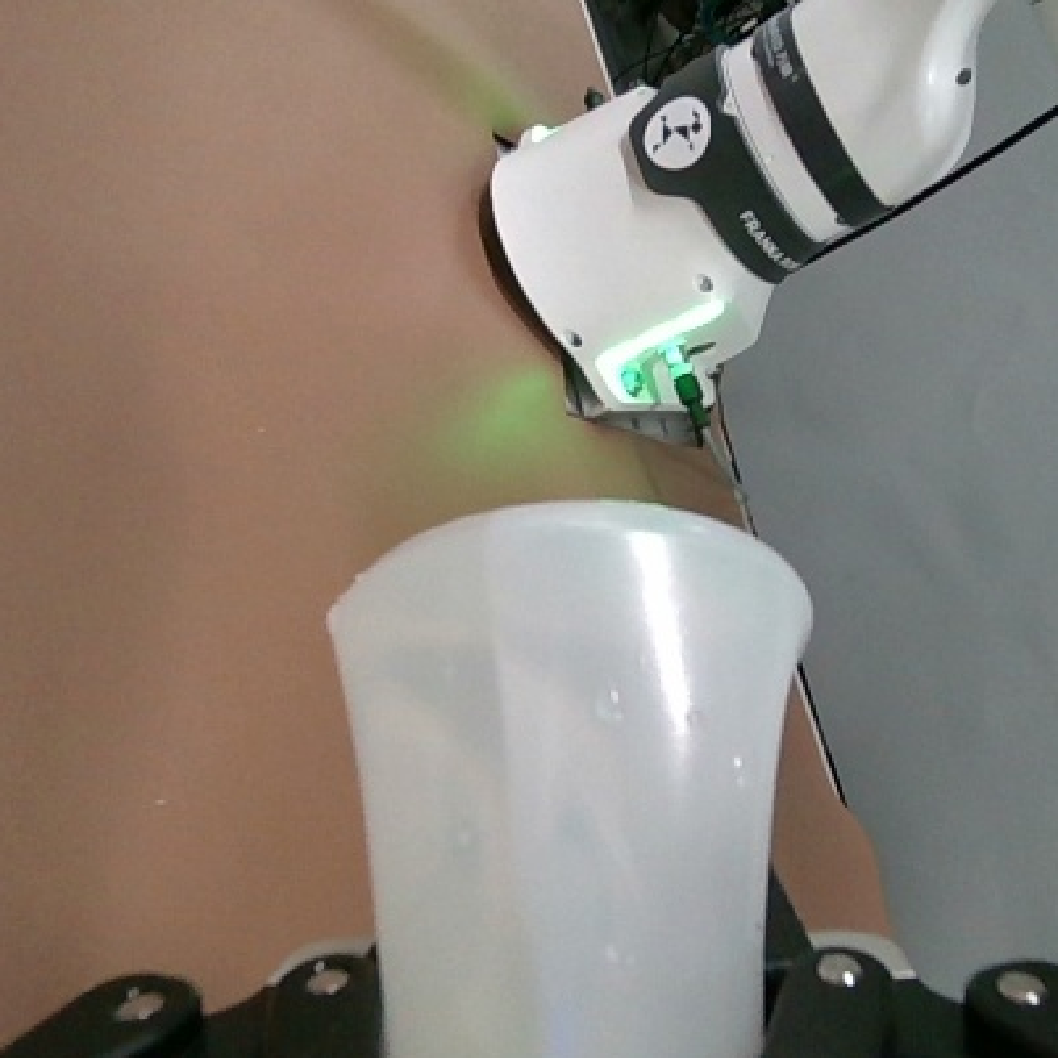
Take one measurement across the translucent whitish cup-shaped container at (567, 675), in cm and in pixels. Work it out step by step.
Actual span ≈ 4.9 cm
Edge pixels: (367, 819), (769, 819)
Apparent span = 769 - 367 = 402 px
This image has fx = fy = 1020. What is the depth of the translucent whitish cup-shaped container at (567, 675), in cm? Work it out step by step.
Distance from the camera = focal length * actual span / apparent span = 1020 * 4.9 / 402 = 12.4 cm
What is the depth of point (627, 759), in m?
0.116
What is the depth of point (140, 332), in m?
0.328
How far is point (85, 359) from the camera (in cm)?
30.6
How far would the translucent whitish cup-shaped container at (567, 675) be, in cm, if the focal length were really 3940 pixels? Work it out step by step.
Distance from the camera = focal length * actual span / apparent span = 3940 * 4.9 / 402 = 48.0 cm
